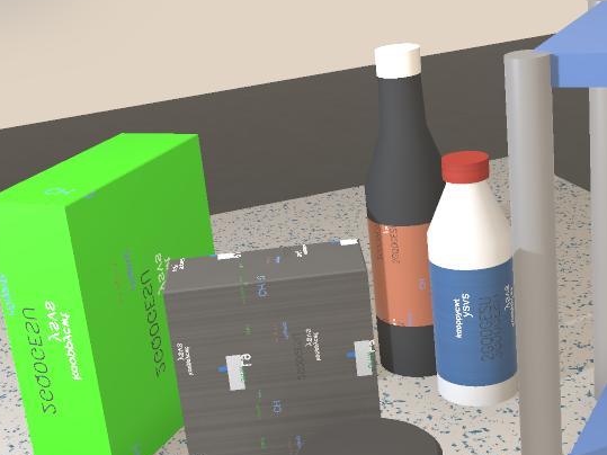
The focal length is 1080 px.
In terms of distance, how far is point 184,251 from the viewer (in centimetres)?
72.9

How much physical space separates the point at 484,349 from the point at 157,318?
21.6 cm

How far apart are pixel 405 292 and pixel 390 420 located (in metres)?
0.294

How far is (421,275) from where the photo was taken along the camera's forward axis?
0.747m

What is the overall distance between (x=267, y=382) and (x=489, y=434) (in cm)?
25.9

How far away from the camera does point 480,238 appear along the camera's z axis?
2.257ft

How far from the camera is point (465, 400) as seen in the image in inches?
28.63

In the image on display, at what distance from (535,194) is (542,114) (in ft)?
0.127

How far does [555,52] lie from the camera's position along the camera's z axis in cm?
50.4

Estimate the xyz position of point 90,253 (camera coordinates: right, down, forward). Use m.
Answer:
(-0.126, 0.016, 0.634)

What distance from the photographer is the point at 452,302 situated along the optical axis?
2.317 ft

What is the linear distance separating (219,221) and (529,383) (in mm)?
637

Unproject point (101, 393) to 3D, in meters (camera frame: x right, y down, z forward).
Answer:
(-0.123, 0.101, 0.651)

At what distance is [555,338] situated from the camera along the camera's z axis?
548 millimetres

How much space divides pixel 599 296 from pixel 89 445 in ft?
1.097

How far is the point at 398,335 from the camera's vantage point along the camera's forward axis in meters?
0.767

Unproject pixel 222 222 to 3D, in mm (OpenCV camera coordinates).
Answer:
(-86, -5, 1146)

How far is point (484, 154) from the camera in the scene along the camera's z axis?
2.289 feet
